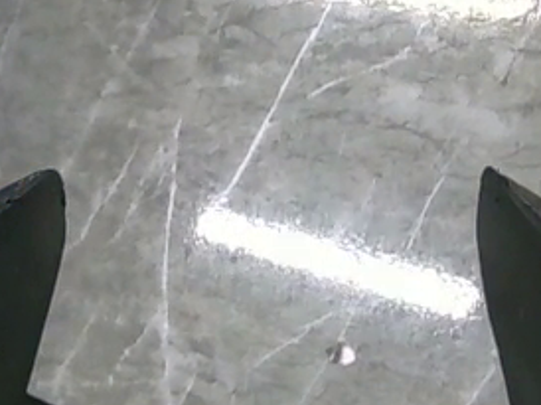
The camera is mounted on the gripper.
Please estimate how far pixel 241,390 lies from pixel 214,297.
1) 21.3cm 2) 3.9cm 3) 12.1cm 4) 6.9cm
2) 3.9cm
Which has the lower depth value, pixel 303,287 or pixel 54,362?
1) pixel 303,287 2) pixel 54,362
1) pixel 303,287
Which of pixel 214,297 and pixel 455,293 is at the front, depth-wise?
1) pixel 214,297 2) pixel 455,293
2) pixel 455,293
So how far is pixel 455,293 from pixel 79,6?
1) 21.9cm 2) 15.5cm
1) 21.9cm
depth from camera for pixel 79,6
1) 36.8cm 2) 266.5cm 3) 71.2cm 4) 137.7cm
1) 36.8cm
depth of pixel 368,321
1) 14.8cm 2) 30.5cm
2) 30.5cm
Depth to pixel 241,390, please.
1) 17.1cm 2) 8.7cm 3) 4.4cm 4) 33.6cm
4) 33.6cm
